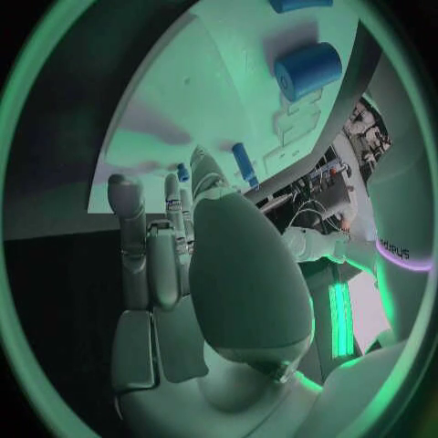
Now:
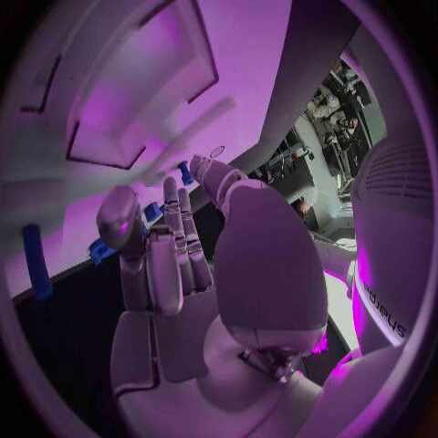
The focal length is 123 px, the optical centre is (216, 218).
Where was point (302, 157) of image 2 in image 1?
[339, 173]
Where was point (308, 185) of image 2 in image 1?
[345, 202]
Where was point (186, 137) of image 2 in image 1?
[291, 143]
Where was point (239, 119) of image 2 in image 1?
[308, 139]
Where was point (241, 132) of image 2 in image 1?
[306, 145]
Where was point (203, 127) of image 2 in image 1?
[297, 140]
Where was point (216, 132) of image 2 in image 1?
[299, 143]
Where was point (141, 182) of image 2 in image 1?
[264, 159]
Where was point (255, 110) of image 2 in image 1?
[315, 135]
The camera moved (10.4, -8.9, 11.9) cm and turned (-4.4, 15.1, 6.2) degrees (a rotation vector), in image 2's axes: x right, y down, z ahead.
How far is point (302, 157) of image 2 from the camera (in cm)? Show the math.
Same point in image 1: (339, 173)
Lens distortion: too large to triangulate
Depth ≈ 119.7 cm
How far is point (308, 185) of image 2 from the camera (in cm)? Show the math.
Same point in image 1: (345, 202)
Lens distortion: too large to triangulate
Depth ≈ 118.6 cm
